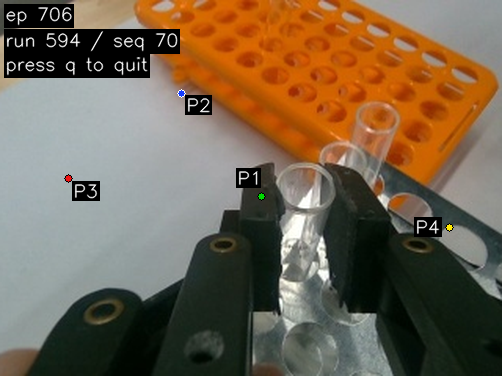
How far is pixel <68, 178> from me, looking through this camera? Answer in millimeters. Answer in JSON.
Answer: {"answer_mm": 239}
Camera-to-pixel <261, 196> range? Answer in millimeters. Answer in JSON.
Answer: {"answer_mm": 90}
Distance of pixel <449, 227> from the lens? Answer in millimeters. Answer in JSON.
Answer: {"answer_mm": 139}
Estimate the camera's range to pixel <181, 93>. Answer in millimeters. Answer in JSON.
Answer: {"answer_mm": 277}
